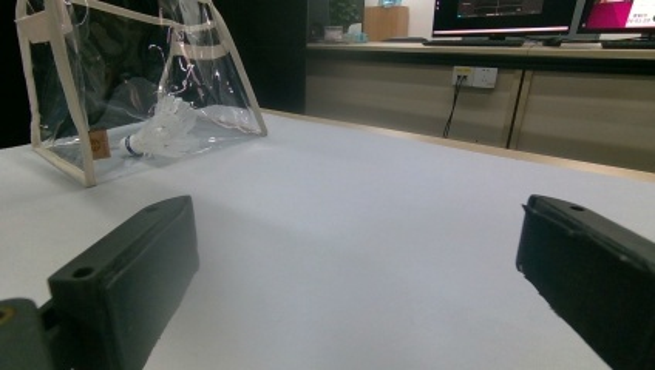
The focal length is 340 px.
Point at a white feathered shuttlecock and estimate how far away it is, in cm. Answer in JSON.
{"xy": [162, 139], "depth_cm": 41.3}
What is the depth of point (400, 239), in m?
0.26
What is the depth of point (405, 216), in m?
0.29
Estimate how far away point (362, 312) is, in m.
0.19
